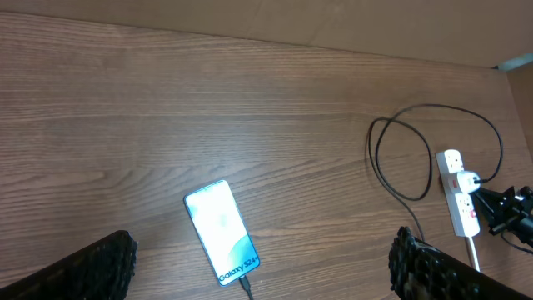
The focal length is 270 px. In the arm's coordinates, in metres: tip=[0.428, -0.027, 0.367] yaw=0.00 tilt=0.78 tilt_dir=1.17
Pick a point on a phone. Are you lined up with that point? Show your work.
Phone: at (210, 202)
Where the gripper would land if lowered vertically: (179, 224)
Gap right in the image ≈ 0.045 m
Gap up in the image ≈ 0.035 m
Image right, in the arm's axes = (cos(yaw), sin(yaw)) = (cos(0.00), sin(0.00)) = (1.000, 0.000)
Image up, in the arm's axes = (-sin(yaw), cos(yaw)) = (0.000, 1.000)
Move = gap right · image right + gap up · image up = 0.045 · (1.000, 0.000) + 0.035 · (0.000, 1.000) = (0.045, 0.035) m
Target = tip + move = (0.428, -0.027) + (0.045, 0.035) = (0.473, 0.008) m
Distance to move = √(0.045² + 0.035²) = 0.057 m
Lined up (within 0.02 m)? 0.057 ≥ 0.02, so no
